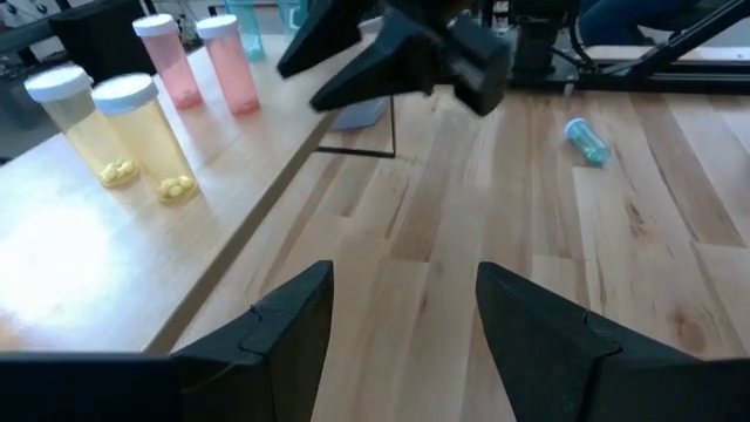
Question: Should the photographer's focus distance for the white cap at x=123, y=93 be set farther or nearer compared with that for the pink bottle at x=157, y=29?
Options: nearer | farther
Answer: nearer

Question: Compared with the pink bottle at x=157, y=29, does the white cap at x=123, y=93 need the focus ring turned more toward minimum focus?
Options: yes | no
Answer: yes

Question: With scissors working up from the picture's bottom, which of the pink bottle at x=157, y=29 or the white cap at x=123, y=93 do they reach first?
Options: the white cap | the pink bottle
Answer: the white cap

